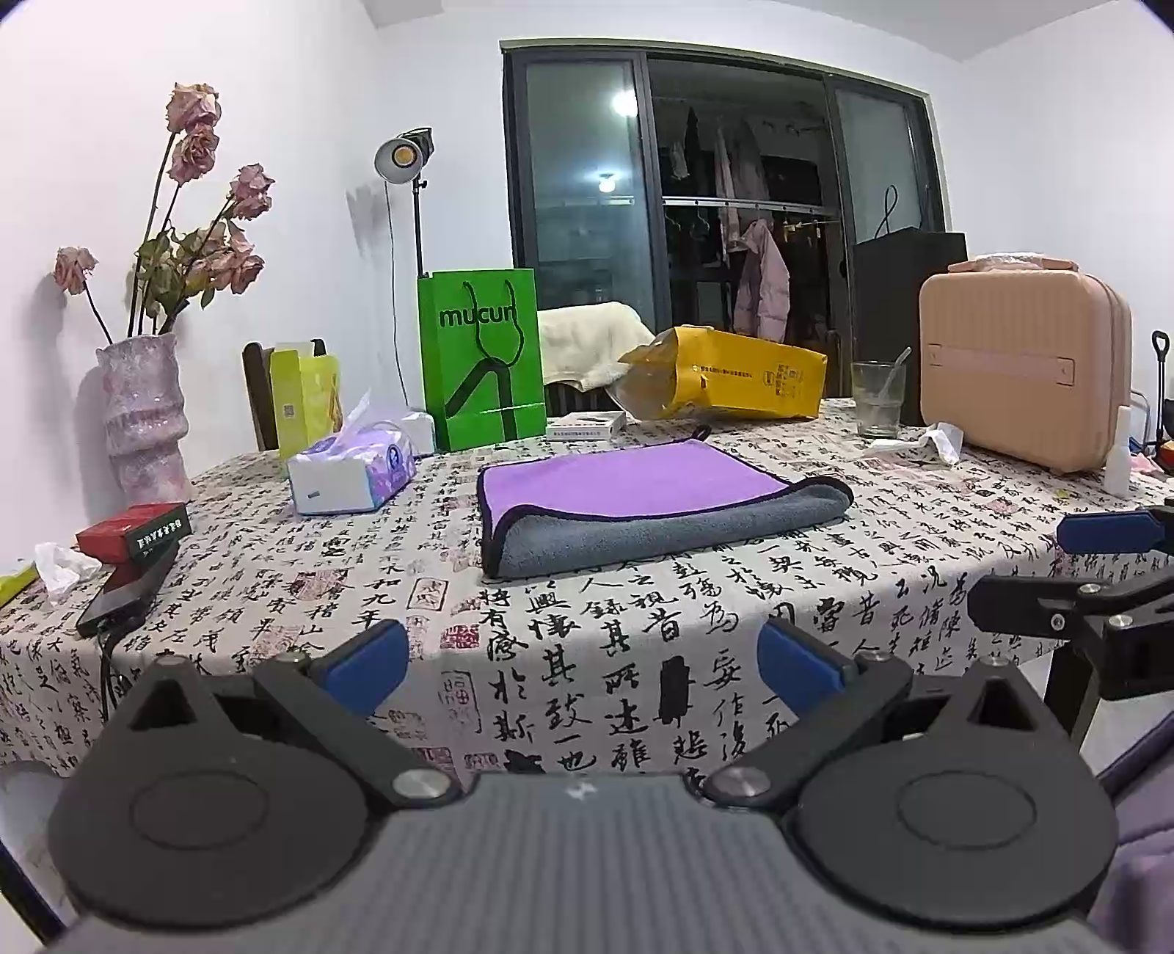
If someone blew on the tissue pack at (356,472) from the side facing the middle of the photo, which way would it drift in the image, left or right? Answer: left
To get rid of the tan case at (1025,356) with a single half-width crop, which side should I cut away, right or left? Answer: right
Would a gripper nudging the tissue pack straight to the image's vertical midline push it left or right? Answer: right
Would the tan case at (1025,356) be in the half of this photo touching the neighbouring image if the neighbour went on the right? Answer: yes
